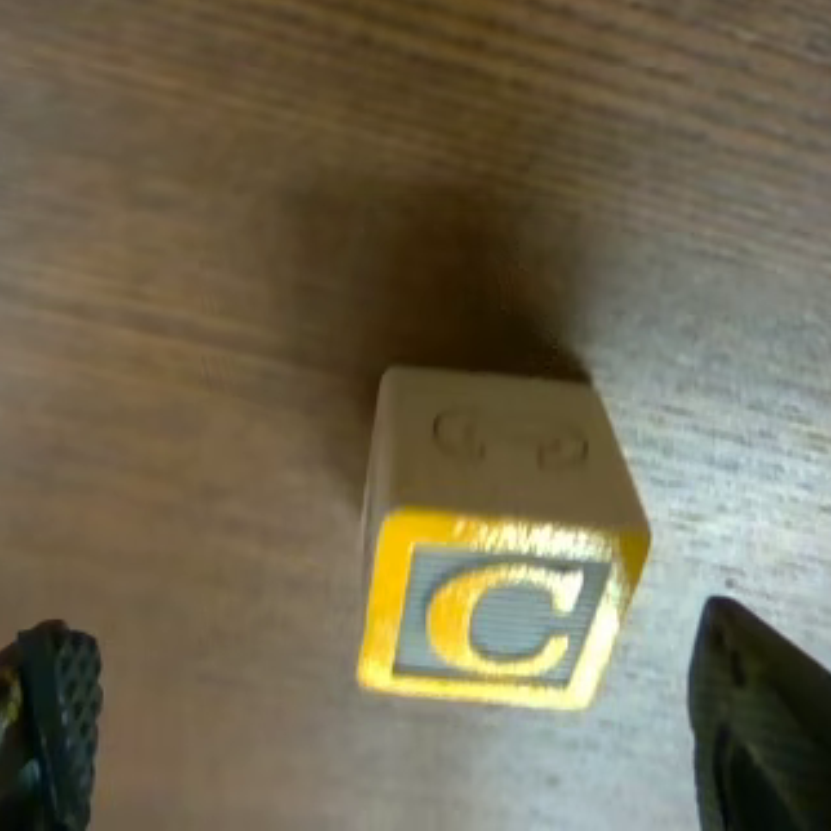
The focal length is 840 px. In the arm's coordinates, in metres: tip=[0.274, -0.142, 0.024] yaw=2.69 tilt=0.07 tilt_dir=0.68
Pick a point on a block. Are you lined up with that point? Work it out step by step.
Block: at (504, 517)
Going straight down, the gripper lands at: (360, 629)
Error right in the image: about 0.015 m
Error up in the image: about 0.017 m
Image right, in the arm's axes = (cos(yaw), sin(yaw)) = (cos(2.69), sin(2.69)) = (-0.900, 0.436)
Image up, in the arm's axes = (-sin(yaw), cos(yaw)) = (-0.436, -0.900)
Move = error right * image right + error up * image up = 0.015 * (-0.900, 0.436) + 0.017 * (-0.436, -0.900) = (-0.021, -0.009) m
New position = tip + move = (0.274, -0.142) + (-0.021, -0.009) = (0.253, -0.151) m
Length of the move = sqrt((-0.021)^2 + (-0.009)^2) = 0.023 m
Lined up (within 0.02 m)? 0.023 >= 0.02, so no
